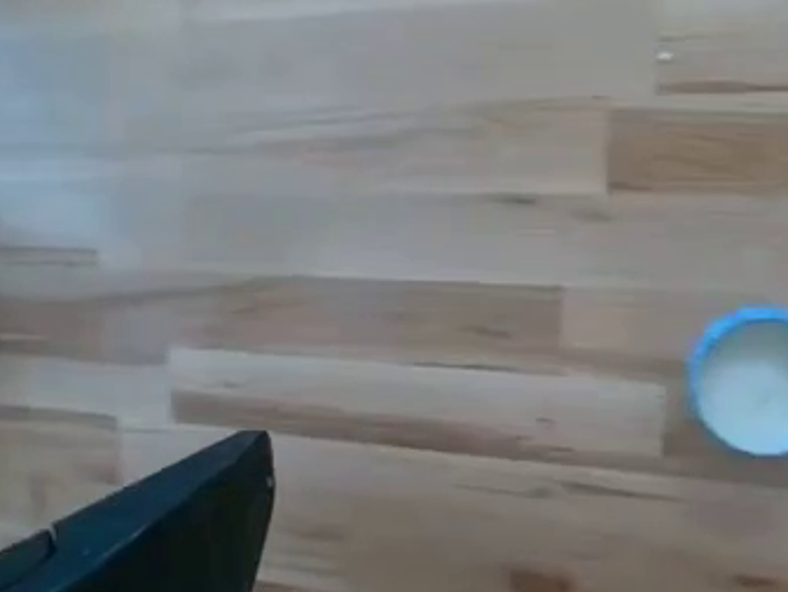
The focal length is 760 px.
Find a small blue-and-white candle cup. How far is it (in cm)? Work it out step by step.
Location: (768, 384)
Endpoints: (766, 307), (766, 455)
Span in the image = 455 − 307 = 148 px
Actual span ≈ 6.2 cm
Depth = focal length × actual span ÷ span in the image = 760 × 6.2 ÷ 148 = 31.8 cm
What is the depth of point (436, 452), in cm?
39.6
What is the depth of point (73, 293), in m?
0.46
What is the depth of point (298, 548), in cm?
42.8
